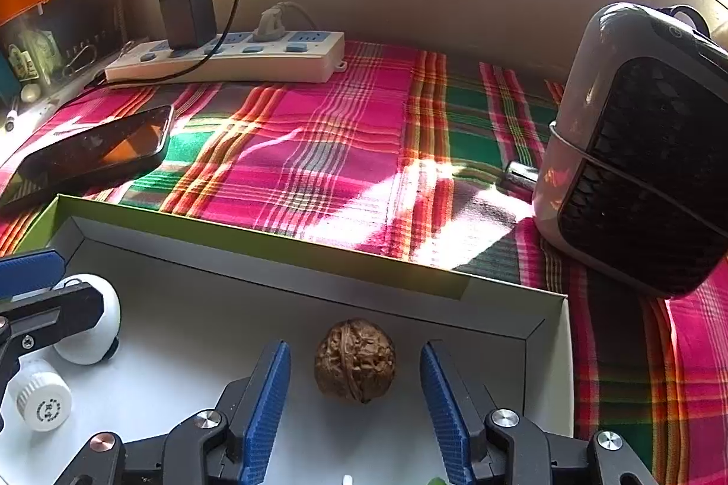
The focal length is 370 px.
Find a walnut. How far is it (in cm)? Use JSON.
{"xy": [355, 361], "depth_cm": 11.2}
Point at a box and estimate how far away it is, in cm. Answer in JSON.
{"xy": [296, 263], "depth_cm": 13.6}
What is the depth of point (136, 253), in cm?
16.4
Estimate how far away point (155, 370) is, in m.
0.129
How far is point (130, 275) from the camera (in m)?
0.156
